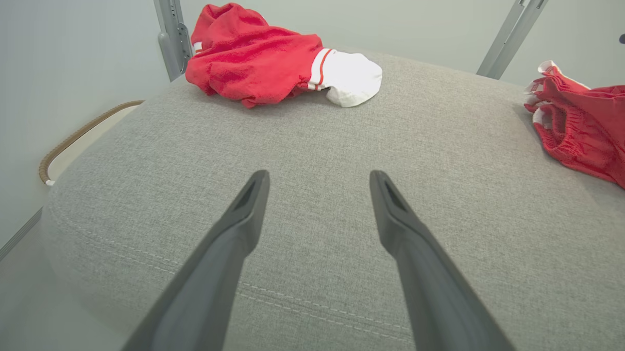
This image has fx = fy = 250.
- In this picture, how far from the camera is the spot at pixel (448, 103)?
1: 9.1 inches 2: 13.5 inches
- 2
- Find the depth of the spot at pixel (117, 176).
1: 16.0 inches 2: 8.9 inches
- 2
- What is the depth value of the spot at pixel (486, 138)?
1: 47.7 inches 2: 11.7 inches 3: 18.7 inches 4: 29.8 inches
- 2
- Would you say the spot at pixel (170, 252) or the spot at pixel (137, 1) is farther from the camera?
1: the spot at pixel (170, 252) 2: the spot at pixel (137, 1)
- 2
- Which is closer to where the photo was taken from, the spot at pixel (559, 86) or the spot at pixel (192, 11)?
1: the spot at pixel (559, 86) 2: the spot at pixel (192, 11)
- 1
